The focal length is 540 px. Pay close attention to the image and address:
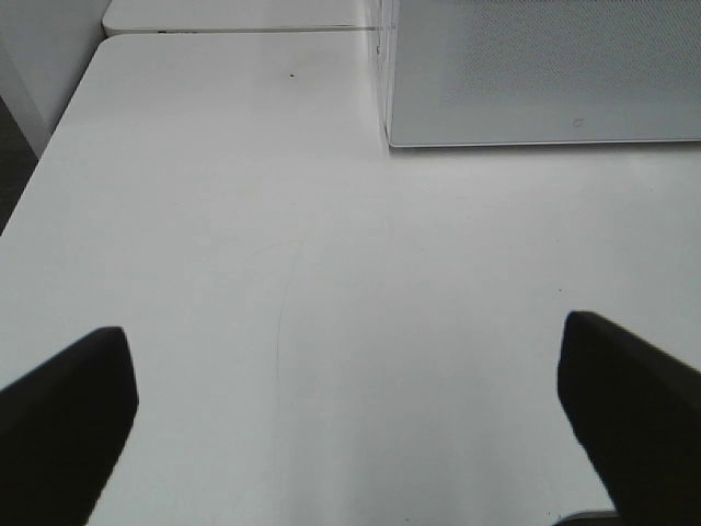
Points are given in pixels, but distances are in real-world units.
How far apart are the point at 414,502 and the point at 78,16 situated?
628 mm

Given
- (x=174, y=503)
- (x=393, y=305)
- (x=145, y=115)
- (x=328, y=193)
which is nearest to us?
(x=174, y=503)

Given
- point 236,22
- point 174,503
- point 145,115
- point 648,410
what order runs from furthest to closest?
1. point 236,22
2. point 145,115
3. point 174,503
4. point 648,410

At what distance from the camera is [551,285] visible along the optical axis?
0.44 metres

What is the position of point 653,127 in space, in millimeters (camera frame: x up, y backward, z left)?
(105, -516, -288)

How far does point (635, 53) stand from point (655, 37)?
0.057 ft

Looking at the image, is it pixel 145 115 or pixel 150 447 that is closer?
pixel 150 447

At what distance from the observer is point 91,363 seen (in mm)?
103

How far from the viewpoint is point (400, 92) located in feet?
1.56

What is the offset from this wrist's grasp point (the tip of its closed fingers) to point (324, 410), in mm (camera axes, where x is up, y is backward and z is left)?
(-86, -251, 16)

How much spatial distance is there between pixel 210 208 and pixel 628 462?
1.445ft

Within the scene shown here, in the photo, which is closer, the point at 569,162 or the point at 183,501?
the point at 183,501

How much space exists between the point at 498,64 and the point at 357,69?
21.8 cm

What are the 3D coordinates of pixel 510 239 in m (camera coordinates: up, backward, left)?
(0.000, -0.468, -0.140)

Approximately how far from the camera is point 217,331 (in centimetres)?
41.3

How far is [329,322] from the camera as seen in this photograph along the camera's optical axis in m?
0.42

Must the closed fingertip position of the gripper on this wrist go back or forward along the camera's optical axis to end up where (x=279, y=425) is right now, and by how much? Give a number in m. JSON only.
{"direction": "forward", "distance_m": 0.245}

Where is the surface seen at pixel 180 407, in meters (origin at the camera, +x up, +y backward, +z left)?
(-0.116, -0.375, 0.116)

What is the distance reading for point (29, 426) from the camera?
8.4 centimetres

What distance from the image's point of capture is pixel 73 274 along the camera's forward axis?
0.45 metres

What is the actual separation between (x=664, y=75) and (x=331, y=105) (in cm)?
31.7

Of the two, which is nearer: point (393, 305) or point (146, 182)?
point (393, 305)

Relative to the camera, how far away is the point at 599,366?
10.5cm

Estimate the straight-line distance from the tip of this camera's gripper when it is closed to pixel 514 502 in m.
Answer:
0.27

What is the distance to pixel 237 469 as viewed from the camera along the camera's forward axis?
1.142 feet

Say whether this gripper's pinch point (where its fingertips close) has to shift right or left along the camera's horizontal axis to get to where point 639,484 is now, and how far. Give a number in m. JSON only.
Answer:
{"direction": "right", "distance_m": 0.051}

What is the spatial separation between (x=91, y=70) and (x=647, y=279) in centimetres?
62.3
